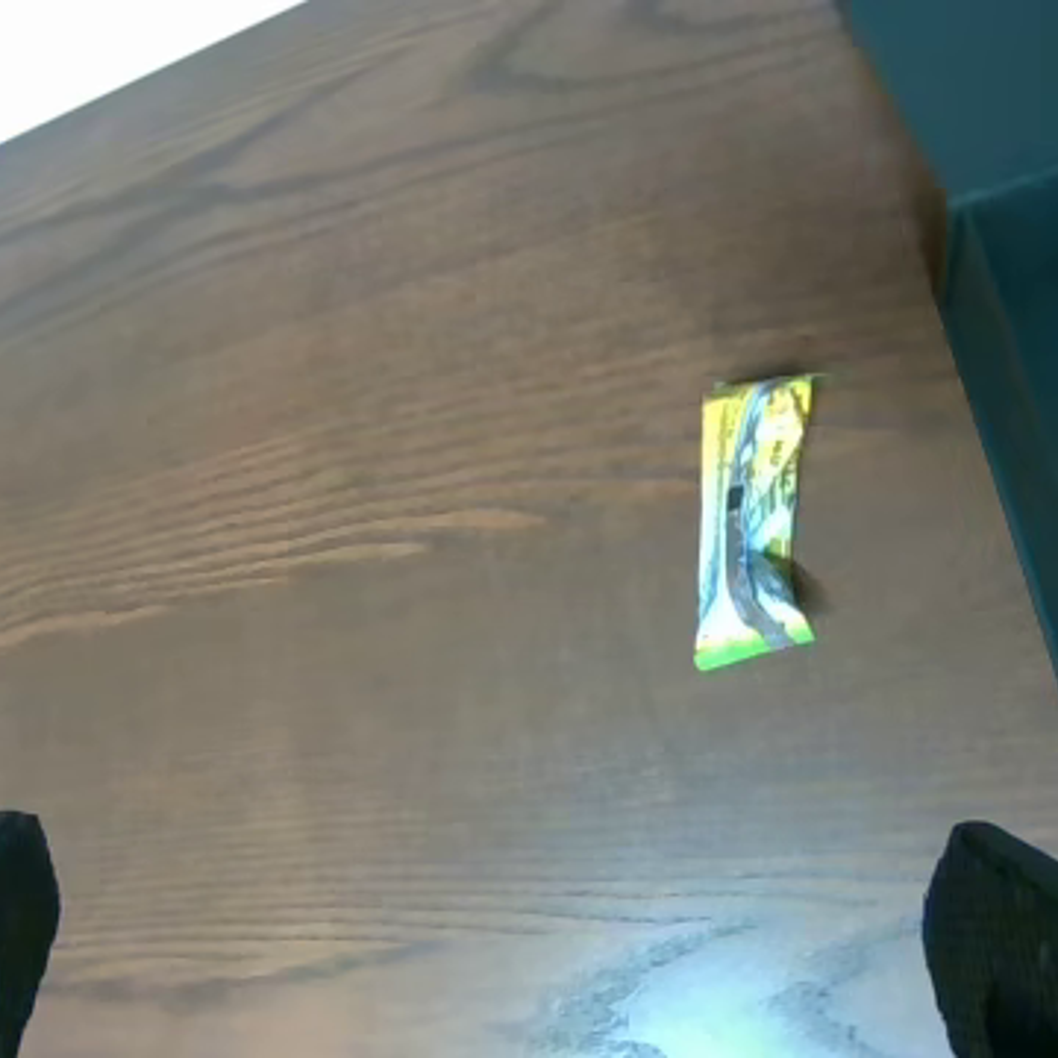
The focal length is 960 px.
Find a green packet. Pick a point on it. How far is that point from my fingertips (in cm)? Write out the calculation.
Where the fingertips would meet: at (473, 867), depth: about 9.5 cm
Green packet: at (753, 621), depth: about 37.5 cm
Ahead = object depth - fingertip depth = 37.5 - 9.5 = 28.0 cm
Right of the fingertips: about 10.7 cm
Down from the fingertips: about 0.2 cm
Total distance = sqrt(ahead^2 + right^2 + down^2) = sqrt(28.0^2 + 10.7^2 + 0.2^2) = 30.0 cm
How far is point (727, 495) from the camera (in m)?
0.39
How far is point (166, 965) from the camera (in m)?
0.48
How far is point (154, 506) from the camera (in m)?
0.54
